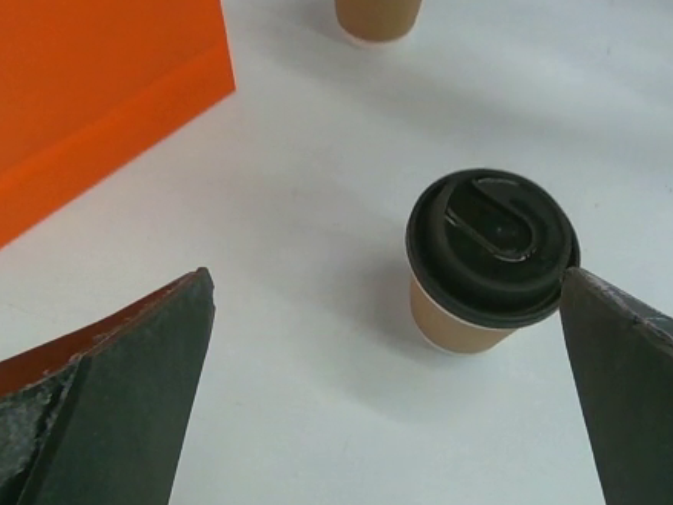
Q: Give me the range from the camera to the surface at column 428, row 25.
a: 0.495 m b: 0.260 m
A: a
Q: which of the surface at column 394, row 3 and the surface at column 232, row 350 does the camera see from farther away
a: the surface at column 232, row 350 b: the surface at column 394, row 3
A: b
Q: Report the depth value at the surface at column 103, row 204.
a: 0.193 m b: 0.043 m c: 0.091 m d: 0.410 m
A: d
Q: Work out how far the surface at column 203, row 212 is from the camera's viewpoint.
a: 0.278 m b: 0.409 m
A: b
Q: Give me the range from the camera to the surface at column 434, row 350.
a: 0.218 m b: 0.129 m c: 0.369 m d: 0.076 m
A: c
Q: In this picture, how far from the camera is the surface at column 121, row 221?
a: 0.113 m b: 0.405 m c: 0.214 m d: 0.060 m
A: b
